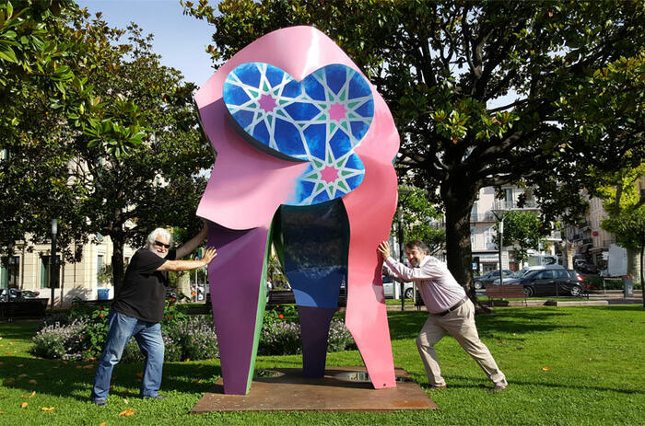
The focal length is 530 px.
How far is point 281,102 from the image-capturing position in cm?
619

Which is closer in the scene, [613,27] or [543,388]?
[543,388]

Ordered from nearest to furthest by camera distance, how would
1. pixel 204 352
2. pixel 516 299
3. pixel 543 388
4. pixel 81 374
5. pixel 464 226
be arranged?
pixel 543 388 → pixel 81 374 → pixel 204 352 → pixel 464 226 → pixel 516 299

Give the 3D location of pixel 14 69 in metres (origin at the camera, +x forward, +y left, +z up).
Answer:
(6.24, 3.65, 1.70)

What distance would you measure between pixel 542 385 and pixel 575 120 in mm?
5535

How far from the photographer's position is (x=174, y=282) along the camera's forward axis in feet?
120

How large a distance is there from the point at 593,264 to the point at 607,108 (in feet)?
213

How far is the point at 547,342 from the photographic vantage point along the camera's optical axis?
10055mm

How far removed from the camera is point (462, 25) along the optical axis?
1341 centimetres

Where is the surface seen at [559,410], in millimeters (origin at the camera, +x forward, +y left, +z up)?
(5207, -2348, -1961)

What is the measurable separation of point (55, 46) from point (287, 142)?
9.55 ft

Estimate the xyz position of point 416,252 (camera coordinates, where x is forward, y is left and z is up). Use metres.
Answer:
(6.29, -1.12, -0.47)

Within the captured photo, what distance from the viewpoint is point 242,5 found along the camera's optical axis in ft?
41.1

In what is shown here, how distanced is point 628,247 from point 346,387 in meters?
26.9

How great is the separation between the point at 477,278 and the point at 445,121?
2633 cm

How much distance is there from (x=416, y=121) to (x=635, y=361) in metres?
6.92

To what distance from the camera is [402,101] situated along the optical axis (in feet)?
35.1

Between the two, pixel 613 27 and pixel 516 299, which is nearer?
pixel 613 27

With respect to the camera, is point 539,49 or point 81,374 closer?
point 81,374

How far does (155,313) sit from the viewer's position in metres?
5.65

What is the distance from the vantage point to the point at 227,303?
5.88 m

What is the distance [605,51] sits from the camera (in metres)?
11.5

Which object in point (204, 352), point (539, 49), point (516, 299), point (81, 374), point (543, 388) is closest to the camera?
point (543, 388)
